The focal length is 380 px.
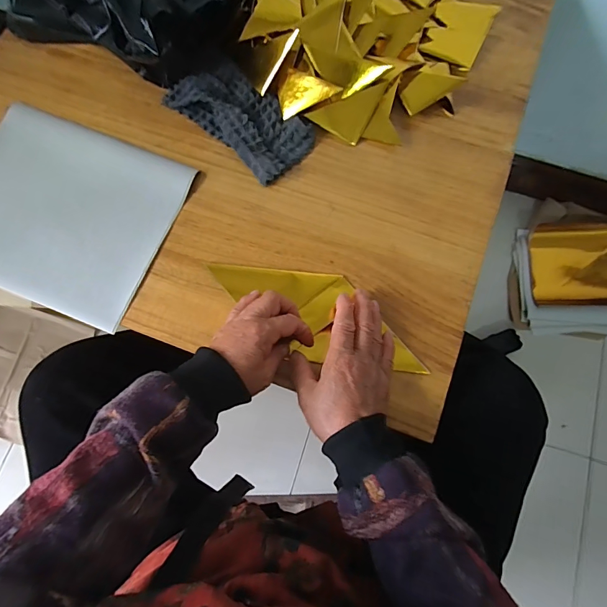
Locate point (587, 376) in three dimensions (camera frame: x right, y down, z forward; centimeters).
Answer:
(63.3, 16.5, 85.0)

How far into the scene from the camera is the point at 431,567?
11.04 inches

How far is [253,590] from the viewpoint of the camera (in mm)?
283

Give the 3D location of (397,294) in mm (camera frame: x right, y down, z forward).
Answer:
(103, -9, 422)

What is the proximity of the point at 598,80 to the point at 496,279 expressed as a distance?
1.380 feet

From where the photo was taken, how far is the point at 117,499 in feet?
0.900

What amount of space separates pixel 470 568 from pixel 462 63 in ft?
1.826

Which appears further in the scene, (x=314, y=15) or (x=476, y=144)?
(x=476, y=144)

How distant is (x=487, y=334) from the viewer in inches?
34.16

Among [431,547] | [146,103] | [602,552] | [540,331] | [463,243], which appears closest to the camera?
[431,547]

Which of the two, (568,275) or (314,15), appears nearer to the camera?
(314,15)

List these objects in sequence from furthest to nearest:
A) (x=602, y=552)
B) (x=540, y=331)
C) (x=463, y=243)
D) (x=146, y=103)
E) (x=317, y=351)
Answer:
(x=602, y=552) > (x=540, y=331) > (x=146, y=103) > (x=463, y=243) > (x=317, y=351)

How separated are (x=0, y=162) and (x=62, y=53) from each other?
0.179 metres

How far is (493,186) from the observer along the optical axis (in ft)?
1.516

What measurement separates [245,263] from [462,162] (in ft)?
0.950

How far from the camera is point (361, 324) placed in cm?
37.7

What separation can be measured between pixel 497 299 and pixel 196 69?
0.786 metres

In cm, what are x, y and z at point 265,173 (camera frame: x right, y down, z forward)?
(-4.4, -14.9, 44.6)

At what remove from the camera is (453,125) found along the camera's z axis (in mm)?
485

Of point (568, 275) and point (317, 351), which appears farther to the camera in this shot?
point (568, 275)

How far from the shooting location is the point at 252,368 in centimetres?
34.1

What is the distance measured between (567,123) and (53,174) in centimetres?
94.7

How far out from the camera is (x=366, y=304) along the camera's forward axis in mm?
395
